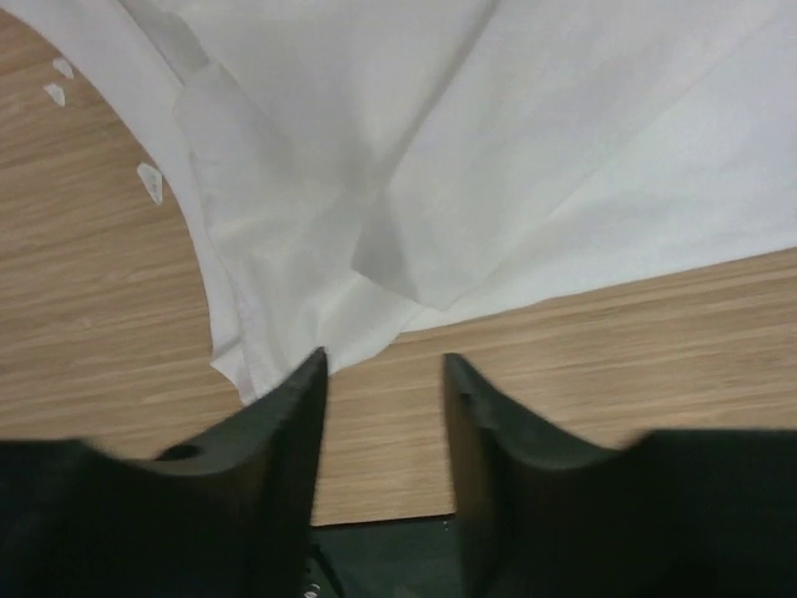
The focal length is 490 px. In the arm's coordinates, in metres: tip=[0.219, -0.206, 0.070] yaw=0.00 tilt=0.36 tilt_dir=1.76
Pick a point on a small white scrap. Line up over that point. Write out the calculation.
Small white scrap: pixel (151, 175)
Spot straight below the gripper: (399, 274)
Offset right in the image ≈ -0.096 m
Offset up in the image ≈ 0.039 m
Image right, in the arm's axes = (cos(yaw), sin(yaw)) = (cos(0.00), sin(0.00)) = (1.000, 0.000)
Image up, in the arm's axes = (-sin(yaw), cos(yaw)) = (0.000, 1.000)
Move = offset right × image right + offset up × image up = -0.096 × (1.000, 0.000) + 0.039 × (0.000, 1.000) = (-0.096, 0.039) m
Target = tip + move = (0.219, -0.206) + (-0.096, 0.039) = (0.123, -0.167) m
Distance to move = √((-0.096)² + 0.039²) = 0.104 m
Lined up to begin with (within 0.02 m)? 0.104 ≥ 0.02, so no
